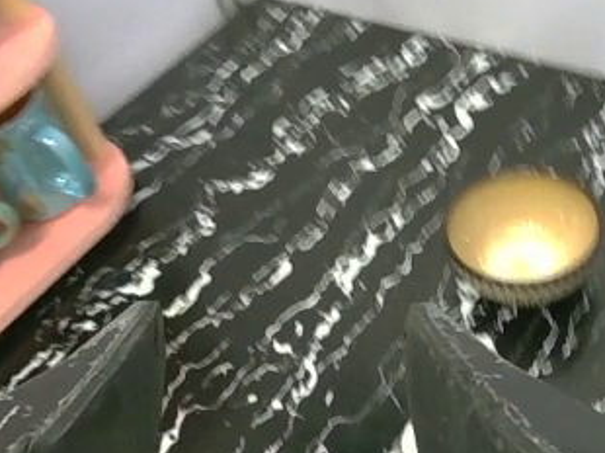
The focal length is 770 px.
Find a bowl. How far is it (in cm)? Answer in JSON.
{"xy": [524, 225], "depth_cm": 58.5}
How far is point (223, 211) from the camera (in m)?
0.73
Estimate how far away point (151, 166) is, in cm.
80.3
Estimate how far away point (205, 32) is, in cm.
97.6
